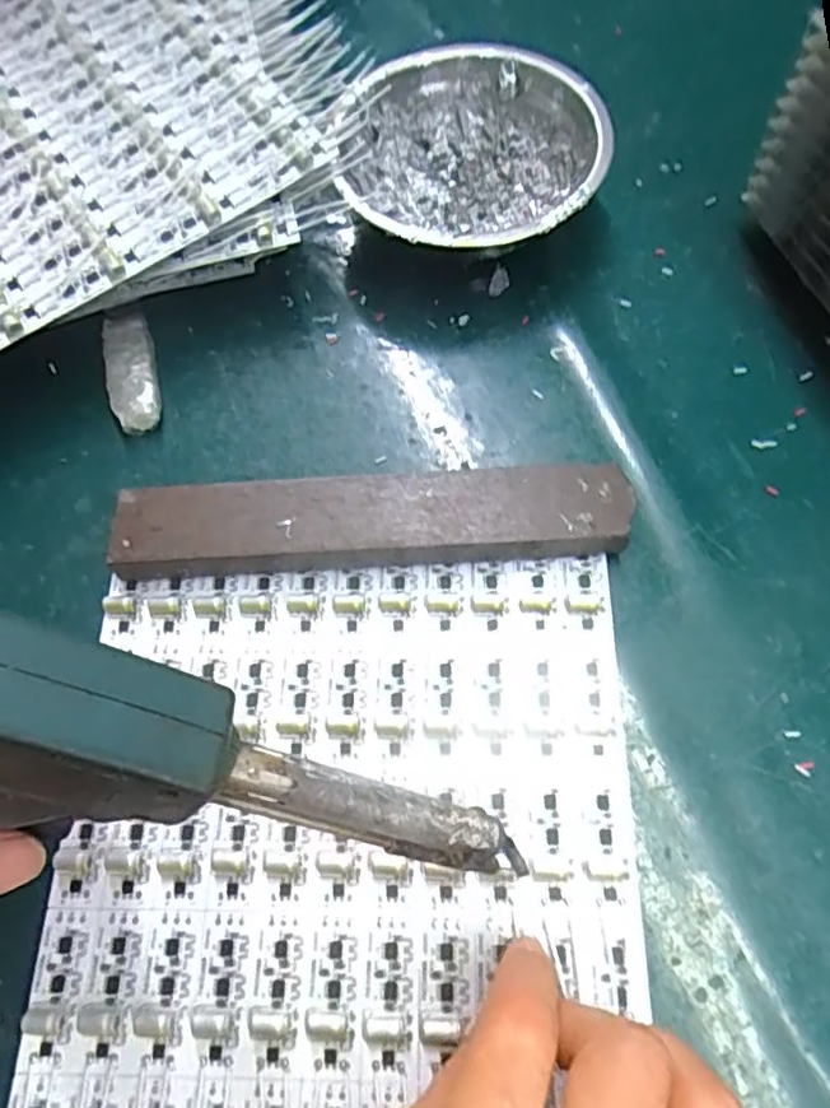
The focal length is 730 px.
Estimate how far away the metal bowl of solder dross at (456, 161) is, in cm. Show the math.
Opposite edges: (345, 150), (614, 150)
Real span ≈ 12.4 cm
Span in the image = 614 - 345 = 269 px
Distance = focal length × real span / span in the image = 730 × 12.4 / 269 = 33.7 cm
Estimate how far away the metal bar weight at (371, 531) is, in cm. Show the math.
Opposite edges: (107, 537), (635, 505)
Real span ≈ 20.9 cm
Span in the image = √((635 - 107)² + (537 - 505)²) = 529 px
Distance = focal length × real span / span in the image = 730 × 20.9 / 529 = 28.8 cm
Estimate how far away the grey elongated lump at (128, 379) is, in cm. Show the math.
Opposite edges: (122, 308), (140, 435)
Real span ≈ 5.8 cm
Span in the image = √((140 - 122)² + (435 - 308)²) = 128 px
Distance = focal length × real span / span in the image = 730 × 5.8 / 128 = 33.1 cm
